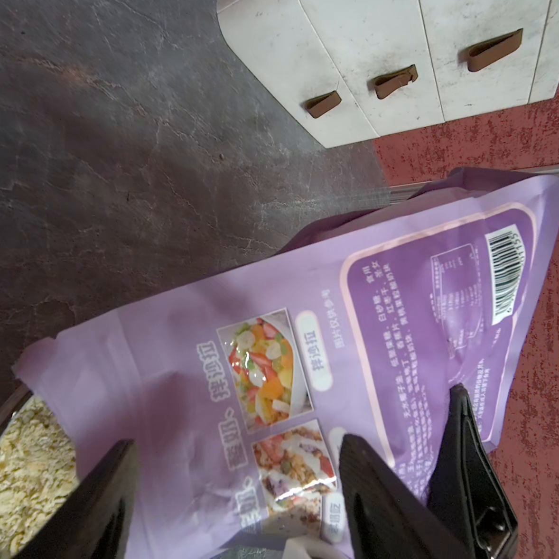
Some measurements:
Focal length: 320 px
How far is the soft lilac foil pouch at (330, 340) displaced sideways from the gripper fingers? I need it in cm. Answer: right: 3.5
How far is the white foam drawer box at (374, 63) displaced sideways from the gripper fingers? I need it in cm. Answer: right: 12.8
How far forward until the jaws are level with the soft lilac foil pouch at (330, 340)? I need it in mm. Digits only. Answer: 36
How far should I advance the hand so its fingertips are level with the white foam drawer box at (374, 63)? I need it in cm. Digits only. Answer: 29.2
